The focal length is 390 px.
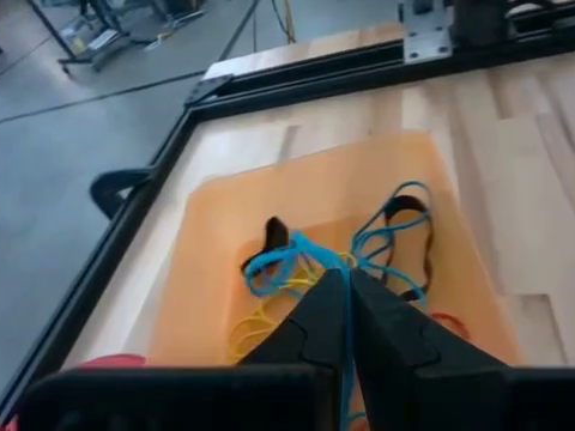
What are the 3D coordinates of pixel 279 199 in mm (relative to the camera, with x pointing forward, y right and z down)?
(326, -6, -13)

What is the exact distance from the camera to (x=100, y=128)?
9.694 feet

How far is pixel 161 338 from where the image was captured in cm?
25.8

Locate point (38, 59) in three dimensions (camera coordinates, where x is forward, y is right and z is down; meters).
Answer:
(4.639, -2.864, -1.806)

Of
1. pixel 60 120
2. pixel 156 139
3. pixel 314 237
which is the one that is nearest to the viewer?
pixel 314 237

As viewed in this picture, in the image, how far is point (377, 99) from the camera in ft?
1.419

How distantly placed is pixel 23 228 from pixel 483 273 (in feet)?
8.763

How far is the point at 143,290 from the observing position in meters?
0.351

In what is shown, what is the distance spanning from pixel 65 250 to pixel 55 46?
3757 millimetres

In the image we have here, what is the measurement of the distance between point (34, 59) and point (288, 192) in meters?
5.592

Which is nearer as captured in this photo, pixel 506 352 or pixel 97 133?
pixel 506 352

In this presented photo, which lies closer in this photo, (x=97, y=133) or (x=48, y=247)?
(x=48, y=247)

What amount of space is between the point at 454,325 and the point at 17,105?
4.694 metres

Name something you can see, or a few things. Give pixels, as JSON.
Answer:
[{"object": "thin band strand", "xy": [344, 386]}]

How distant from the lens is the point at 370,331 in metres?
0.078

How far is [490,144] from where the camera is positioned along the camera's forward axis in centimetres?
32.8

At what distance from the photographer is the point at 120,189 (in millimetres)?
445

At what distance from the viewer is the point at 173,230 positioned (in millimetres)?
395
